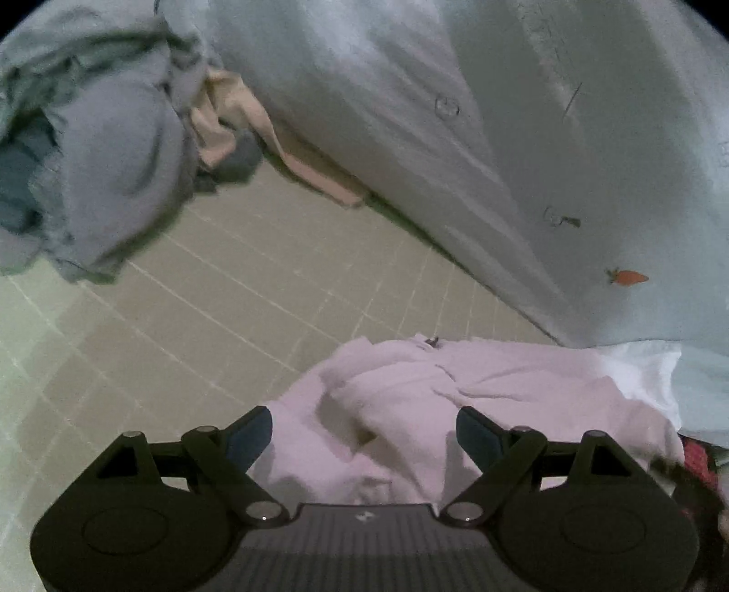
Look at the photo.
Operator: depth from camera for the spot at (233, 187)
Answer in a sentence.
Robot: Seen from the camera, the spot at (233, 187) lies at a depth of 35.2 cm.
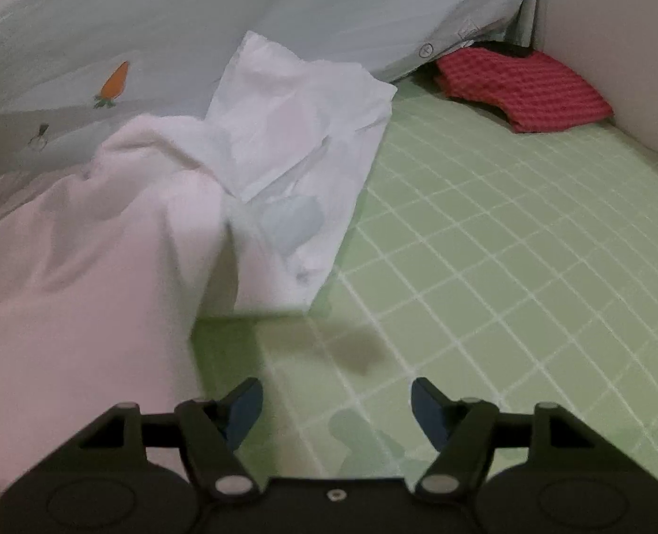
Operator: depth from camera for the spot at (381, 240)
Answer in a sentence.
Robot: Seen from the camera, the spot at (381, 240) lies at a depth of 27.2 cm.
